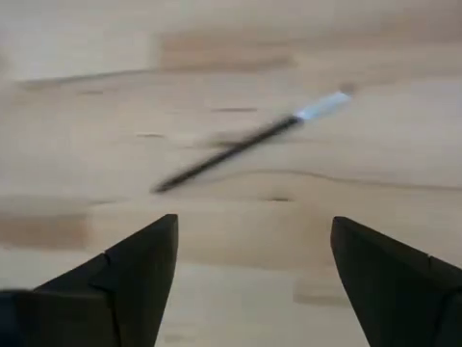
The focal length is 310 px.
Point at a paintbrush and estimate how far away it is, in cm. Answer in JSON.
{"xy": [323, 107], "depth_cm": 18.9}
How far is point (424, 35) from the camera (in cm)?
17.3
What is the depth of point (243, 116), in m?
0.203
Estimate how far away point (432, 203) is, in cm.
17.7
